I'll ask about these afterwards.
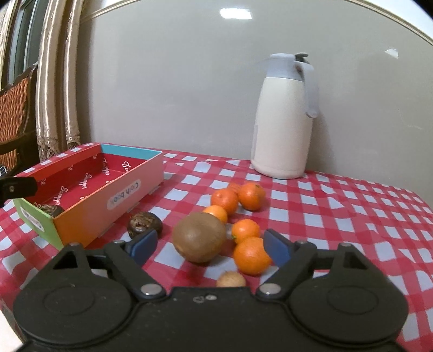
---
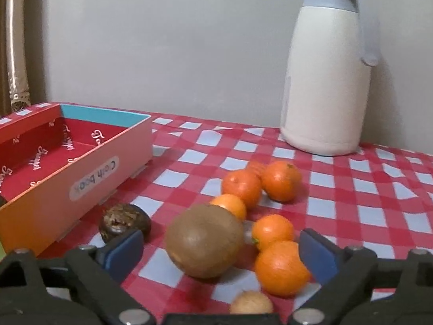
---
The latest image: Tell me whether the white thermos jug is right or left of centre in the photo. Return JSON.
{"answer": "right"}
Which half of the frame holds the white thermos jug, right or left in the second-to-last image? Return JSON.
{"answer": "right"}
